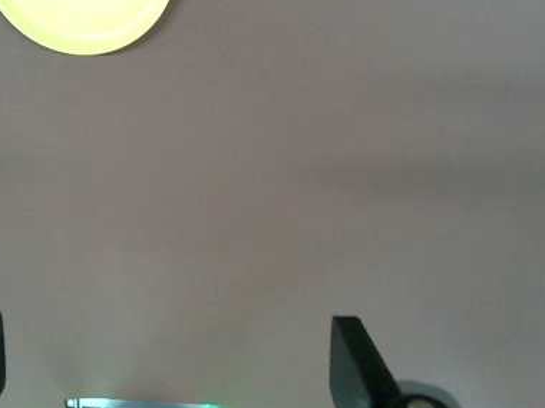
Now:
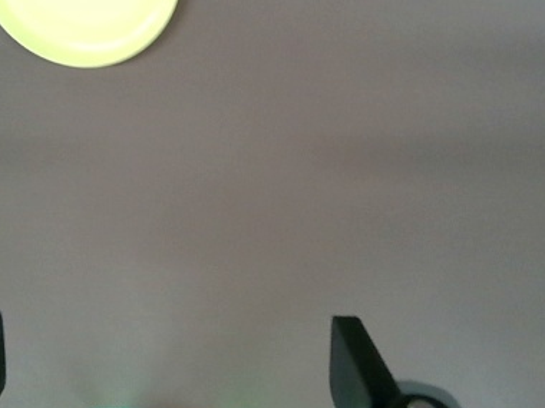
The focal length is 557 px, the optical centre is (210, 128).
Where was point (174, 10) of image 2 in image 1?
[168, 4]
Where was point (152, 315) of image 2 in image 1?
[138, 303]
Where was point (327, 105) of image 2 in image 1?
[311, 97]
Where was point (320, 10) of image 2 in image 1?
[306, 7]
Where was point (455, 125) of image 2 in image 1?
[429, 119]
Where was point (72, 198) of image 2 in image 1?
[63, 184]
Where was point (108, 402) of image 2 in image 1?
[90, 392]
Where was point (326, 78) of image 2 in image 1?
[310, 71]
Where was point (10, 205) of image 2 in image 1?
[2, 191]
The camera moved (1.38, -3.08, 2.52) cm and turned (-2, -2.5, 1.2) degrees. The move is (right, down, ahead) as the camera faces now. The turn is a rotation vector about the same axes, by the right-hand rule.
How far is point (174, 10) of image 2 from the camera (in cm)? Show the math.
In image 1: (168, 4)
Lens distortion: small
Without the rotation = (168, 4) rotated by (2, 2.5, -1.2) degrees = (189, -16)
Parallax in y = -16 - 10 = -26 px
Pixels from centre = -16 - 128 = -144 px
Depth = (focal length · move down - pixels from centre · move ahead) / parallax = (557 · (-3.08) - (-144) · 2.52) / (-26) = (-1715.56 - (-362.88)) / (-26) = -1352.68 / (-26) = 52.0 cm
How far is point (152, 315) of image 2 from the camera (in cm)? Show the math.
In image 1: (138, 303)
Lens distortion: small
Without the rotation = (138, 303) rotated by (2, 2.5, -1.2) degrees = (167, 282)
Parallax in y = 282 - 315 = -33 px
Pixels from centre = 282 - 128 = 154 px
Depth = (focal length · move down - pixels from centre · move ahead) / parallax = (557 · (-3.08) - 154 · 2.52) / (-33) = (-1715.56 - 388.08) / (-33) = -2103.64 / (-33) = 63.7 cm
